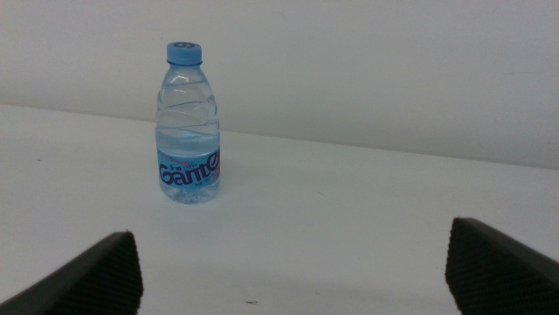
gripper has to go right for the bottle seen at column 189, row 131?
No.

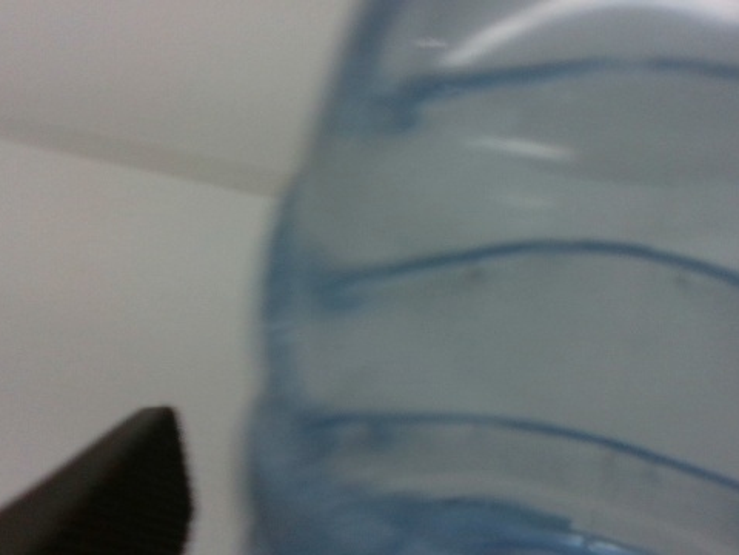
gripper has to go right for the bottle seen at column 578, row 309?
Yes.

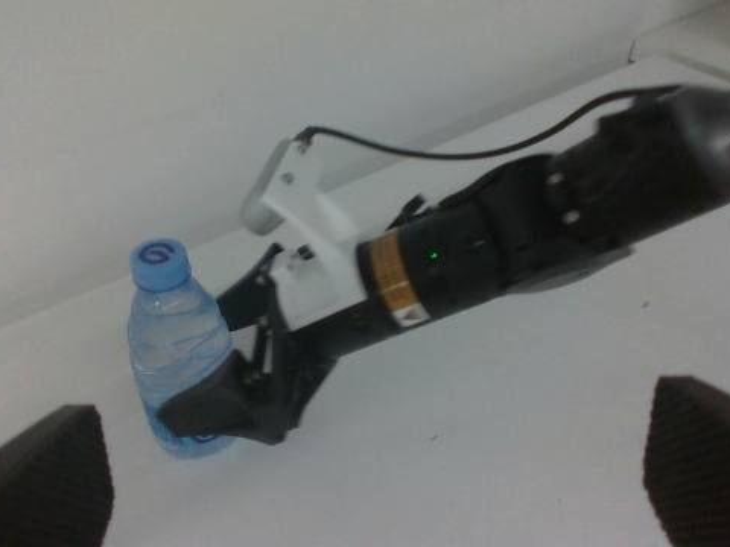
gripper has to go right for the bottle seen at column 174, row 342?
No.

